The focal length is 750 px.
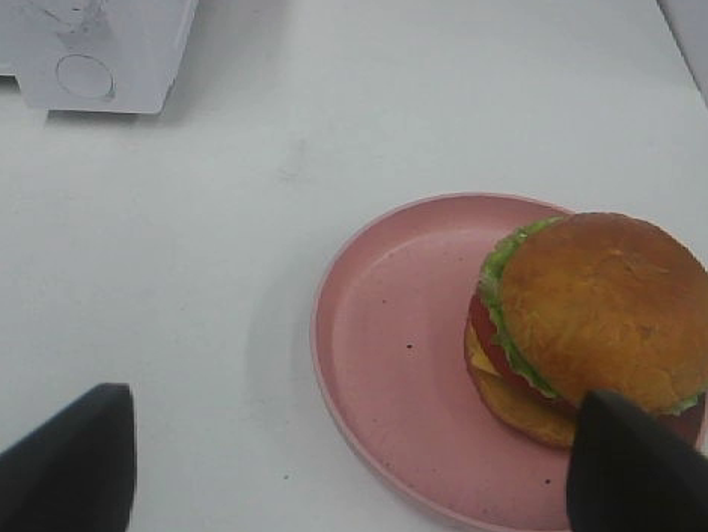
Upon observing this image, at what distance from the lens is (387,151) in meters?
0.52

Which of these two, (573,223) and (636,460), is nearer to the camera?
(636,460)

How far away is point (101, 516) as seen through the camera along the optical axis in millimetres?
104

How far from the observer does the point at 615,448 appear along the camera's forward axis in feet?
0.35

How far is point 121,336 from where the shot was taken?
0.42 metres

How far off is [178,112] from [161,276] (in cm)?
14.8

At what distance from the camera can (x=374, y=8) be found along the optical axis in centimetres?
62.7

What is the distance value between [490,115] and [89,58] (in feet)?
0.91

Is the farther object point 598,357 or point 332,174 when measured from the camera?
point 332,174

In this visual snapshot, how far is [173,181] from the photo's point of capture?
0.49 metres

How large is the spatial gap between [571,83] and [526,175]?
4.41 inches

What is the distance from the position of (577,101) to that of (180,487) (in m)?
0.39

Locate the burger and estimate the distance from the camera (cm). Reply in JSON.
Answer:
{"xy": [598, 327], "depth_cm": 32.4}

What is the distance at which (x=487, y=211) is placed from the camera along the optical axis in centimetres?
46.3

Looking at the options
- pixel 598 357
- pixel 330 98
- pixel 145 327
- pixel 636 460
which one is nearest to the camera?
pixel 636 460

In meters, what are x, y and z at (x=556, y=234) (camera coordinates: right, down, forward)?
(0.096, -0.015, 0.356)

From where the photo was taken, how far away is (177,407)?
0.39 meters

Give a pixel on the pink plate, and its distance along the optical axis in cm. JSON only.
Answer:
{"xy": [396, 366], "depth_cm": 40.6}

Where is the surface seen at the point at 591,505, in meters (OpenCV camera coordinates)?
(0.035, 0.036, 0.114)
